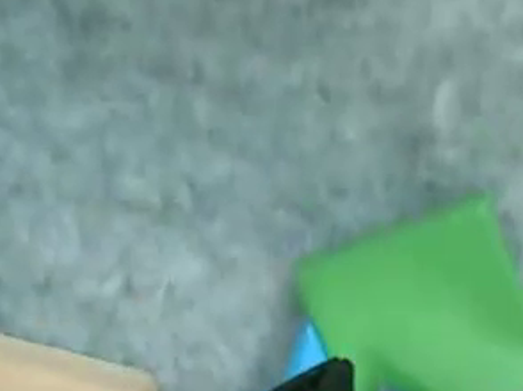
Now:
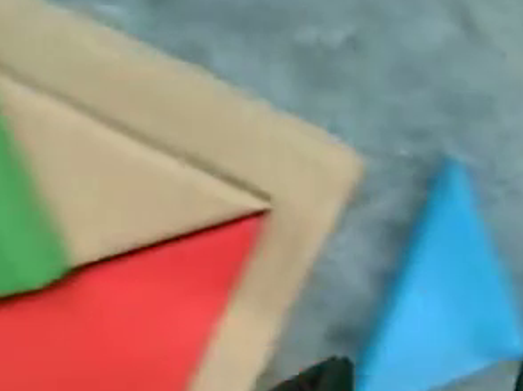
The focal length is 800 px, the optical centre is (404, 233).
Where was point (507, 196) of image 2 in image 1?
hidden
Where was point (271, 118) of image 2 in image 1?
[58, 364]
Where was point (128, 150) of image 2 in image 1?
out of view
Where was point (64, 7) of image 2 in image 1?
out of view
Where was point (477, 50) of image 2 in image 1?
[231, 263]
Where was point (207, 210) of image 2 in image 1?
out of view
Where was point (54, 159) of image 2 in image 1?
out of view
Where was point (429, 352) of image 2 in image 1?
out of view
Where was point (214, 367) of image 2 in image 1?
out of view
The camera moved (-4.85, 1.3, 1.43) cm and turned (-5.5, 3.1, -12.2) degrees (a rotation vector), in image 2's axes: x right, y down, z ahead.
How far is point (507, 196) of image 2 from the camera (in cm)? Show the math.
In image 1: hidden, so can't triangulate
Depth by eye: about 13.2 cm
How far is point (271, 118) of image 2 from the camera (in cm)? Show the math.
In image 1: (58, 364)
Lens distortion: small
Corrected for the turn = (58, 364) rotated by (5.5, -3.1, 12.2) degrees = (-4, 207)
Shift in x = -4 - 271 = -275 px
Pixels from centre = -4 - 404 = -408 px
Depth = (focal length * move right - pixels from centre * move ahead) / shift = (800 * (-4.85) - (-408) * 1.43) / (-275) = (-3880 - (-583.44)) / (-275) = -3296.56 / (-275) = 12.0 cm
